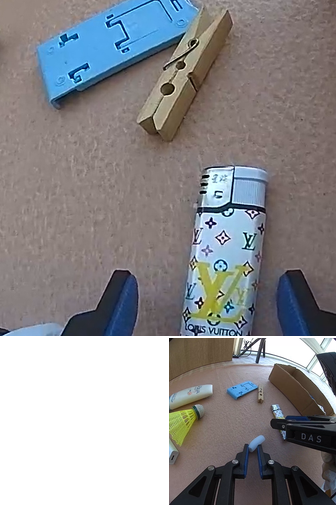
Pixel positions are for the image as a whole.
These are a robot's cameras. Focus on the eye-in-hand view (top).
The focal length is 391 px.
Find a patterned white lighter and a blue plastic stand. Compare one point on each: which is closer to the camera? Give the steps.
Patterned white lighter: pixel (216, 292), depth ≈ 11.7 cm
Blue plastic stand: pixel (116, 46), depth ≈ 15.9 cm
Comparison: 11.7 < 15.9
Closer to the camera: patterned white lighter
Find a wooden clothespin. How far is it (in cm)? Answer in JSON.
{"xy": [188, 72], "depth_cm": 14.1}
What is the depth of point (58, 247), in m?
0.14
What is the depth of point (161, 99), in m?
0.14
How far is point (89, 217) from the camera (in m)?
0.14
